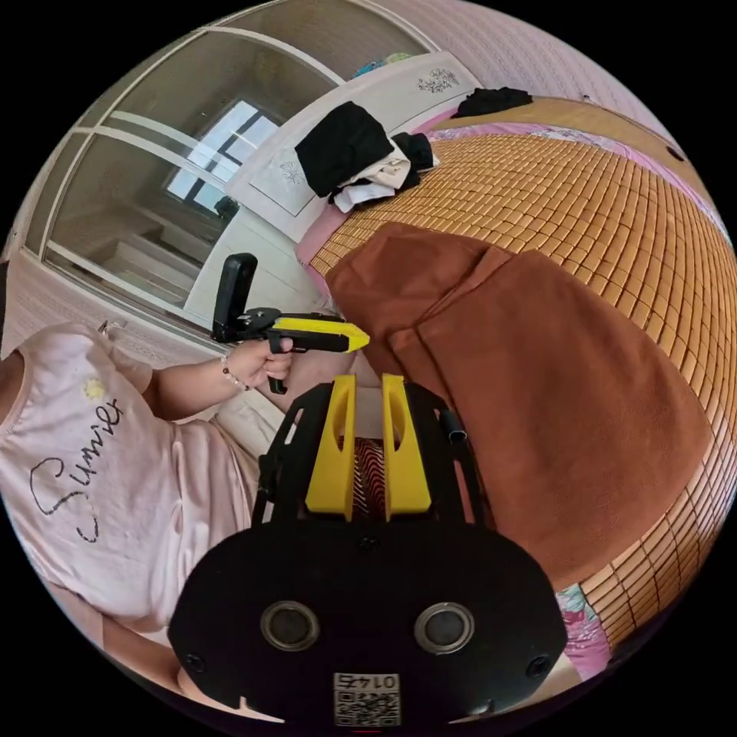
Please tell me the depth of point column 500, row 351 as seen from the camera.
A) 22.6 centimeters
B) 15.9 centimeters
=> A)
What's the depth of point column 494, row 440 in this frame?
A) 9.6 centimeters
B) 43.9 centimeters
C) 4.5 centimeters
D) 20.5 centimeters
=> D)
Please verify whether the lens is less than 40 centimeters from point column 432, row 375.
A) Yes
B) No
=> A)
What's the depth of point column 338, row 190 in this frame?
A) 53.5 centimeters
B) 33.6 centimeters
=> A)
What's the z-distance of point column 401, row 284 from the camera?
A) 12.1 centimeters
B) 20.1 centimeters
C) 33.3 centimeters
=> C)
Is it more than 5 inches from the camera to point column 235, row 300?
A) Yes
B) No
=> A)
